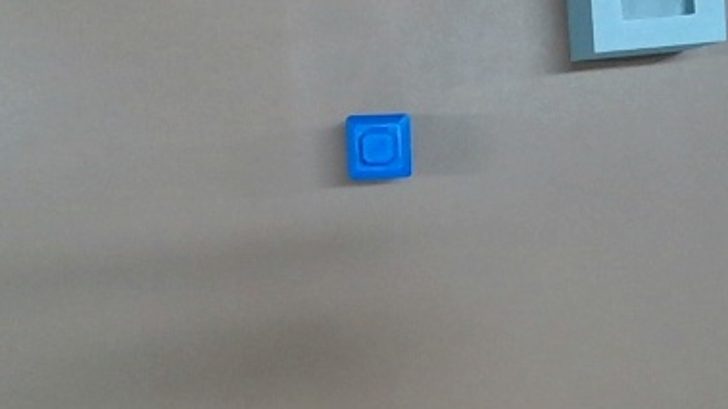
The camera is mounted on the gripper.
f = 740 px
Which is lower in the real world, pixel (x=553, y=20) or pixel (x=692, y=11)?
pixel (x=553, y=20)
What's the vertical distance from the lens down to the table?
60.1 cm
